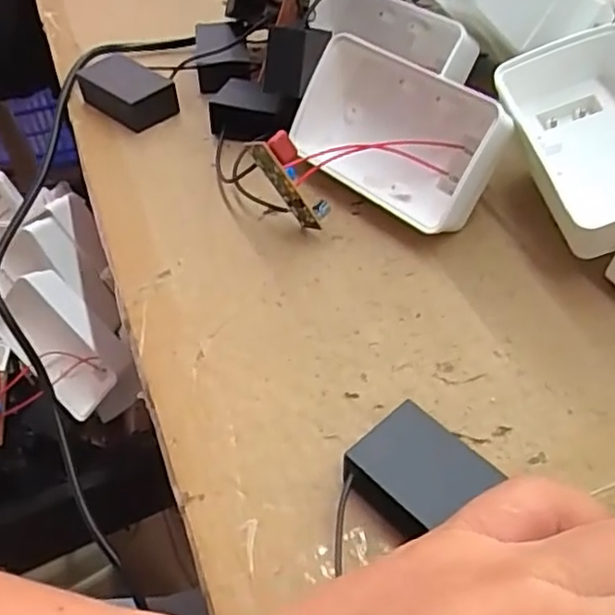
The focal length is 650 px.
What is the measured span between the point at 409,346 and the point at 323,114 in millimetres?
126

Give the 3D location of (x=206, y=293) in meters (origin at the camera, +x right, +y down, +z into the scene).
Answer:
(-0.040, -0.006, 0.259)

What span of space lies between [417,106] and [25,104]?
4.670 feet

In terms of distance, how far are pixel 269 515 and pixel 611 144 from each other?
0.199 m

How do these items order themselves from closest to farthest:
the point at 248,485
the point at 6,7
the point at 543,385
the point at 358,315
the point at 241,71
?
the point at 248,485
the point at 543,385
the point at 358,315
the point at 241,71
the point at 6,7

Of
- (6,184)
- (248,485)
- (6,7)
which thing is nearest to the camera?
(248,485)

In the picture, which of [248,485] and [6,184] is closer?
[248,485]

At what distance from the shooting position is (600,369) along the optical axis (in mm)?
230

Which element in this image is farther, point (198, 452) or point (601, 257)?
point (601, 257)

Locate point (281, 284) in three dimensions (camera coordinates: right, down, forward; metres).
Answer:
(-0.011, -0.009, 0.261)

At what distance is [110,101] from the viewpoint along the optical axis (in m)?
0.343

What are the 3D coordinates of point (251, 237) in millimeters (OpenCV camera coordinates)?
(-24, -30, 281)

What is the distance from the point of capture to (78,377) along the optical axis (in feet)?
1.429

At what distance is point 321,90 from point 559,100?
10.4cm

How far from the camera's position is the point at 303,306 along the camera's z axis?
0.254 metres

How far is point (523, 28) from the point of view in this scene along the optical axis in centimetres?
29.7

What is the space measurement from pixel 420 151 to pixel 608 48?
0.283ft

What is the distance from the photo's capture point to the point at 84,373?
0.437 metres

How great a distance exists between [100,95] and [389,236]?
0.580 feet

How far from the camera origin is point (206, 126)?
0.335 metres

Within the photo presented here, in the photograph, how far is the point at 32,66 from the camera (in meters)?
0.834

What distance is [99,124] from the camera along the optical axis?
35.2 cm

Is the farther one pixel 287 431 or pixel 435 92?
pixel 435 92
